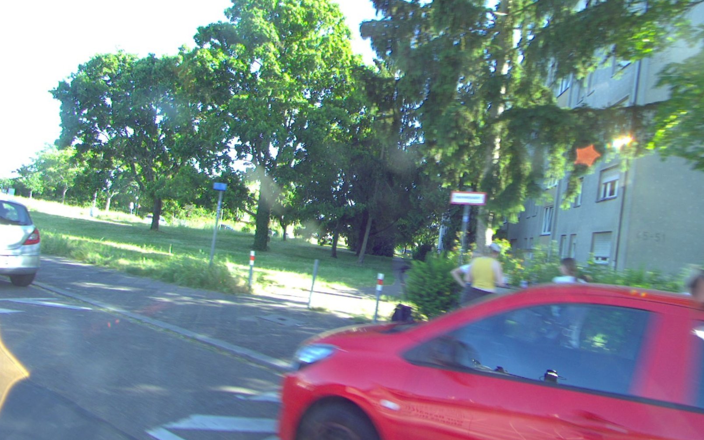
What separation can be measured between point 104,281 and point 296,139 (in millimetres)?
18691

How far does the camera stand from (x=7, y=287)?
7334 mm

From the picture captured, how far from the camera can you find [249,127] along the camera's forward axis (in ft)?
76.4

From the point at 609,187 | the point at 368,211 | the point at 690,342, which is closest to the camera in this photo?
the point at 690,342

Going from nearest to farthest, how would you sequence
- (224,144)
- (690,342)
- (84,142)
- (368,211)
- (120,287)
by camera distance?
(690,342), (120,287), (224,144), (368,211), (84,142)

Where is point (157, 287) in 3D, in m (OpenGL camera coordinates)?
(-4.04, -1.35, -9.03)

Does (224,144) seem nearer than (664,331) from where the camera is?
No

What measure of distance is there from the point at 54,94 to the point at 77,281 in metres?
26.7

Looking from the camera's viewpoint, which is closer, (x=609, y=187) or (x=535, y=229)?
(x=609, y=187)

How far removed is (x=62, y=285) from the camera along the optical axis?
8184mm

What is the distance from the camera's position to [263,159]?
32190 millimetres

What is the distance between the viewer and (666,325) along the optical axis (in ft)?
6.27

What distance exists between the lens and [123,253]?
13.4m

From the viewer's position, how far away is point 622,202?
1634 cm

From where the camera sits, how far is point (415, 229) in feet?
94.2

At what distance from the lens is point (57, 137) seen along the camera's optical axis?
35.0 m

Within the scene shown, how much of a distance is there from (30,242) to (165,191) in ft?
63.8

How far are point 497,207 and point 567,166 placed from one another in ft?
8.88

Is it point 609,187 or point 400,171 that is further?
point 400,171

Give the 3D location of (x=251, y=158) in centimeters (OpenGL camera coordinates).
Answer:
(-714, 425, -3134)

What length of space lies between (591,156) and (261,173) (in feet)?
65.9

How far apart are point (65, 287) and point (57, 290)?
24 cm

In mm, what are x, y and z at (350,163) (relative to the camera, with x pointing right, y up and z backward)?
(-73, 3886, -31417)
